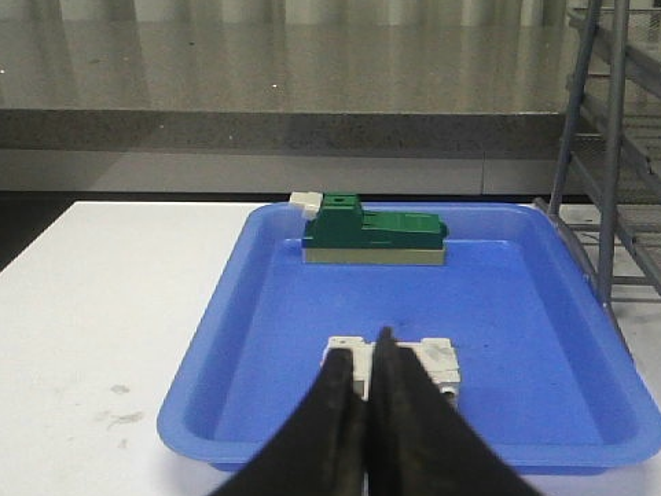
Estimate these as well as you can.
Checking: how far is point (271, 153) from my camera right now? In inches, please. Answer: 27.0
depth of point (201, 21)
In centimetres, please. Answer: 127.4
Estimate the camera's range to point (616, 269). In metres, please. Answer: 0.536
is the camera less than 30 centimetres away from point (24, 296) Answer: no
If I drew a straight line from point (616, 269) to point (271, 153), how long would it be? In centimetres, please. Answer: 34.8
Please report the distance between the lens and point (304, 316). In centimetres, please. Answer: 49.4
